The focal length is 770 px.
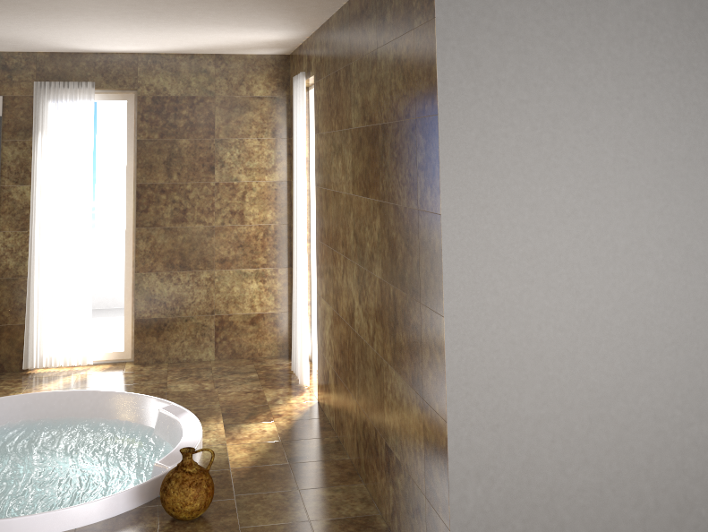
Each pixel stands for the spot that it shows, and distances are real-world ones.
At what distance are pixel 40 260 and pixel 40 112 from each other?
1162 millimetres

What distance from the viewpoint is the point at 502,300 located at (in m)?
2.92

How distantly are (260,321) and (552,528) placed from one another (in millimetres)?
3877

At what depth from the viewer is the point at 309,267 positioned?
6451 mm

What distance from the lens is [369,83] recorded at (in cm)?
374

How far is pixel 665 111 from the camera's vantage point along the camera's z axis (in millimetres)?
2976

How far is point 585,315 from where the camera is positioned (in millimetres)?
3000

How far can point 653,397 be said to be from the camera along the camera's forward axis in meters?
3.10

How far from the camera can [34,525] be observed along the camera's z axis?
3.42m

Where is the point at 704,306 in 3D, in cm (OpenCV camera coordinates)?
(132, 14, 310)

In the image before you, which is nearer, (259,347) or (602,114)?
(602,114)

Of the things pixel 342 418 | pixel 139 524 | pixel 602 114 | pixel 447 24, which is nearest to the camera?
pixel 447 24

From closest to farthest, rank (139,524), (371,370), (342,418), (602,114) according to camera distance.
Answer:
1. (602,114)
2. (139,524)
3. (371,370)
4. (342,418)

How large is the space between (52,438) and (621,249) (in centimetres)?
331

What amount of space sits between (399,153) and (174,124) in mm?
3462

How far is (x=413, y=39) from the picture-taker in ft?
9.82

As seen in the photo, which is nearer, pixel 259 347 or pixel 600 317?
pixel 600 317

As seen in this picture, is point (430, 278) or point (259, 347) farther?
point (259, 347)

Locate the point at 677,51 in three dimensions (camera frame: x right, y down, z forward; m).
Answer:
(1.26, -0.82, 2.96)

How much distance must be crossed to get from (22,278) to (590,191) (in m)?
4.75

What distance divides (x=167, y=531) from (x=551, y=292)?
1847 millimetres

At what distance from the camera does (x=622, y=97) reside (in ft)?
9.61

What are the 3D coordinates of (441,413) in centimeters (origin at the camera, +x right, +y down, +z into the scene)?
(31, 50, 298)
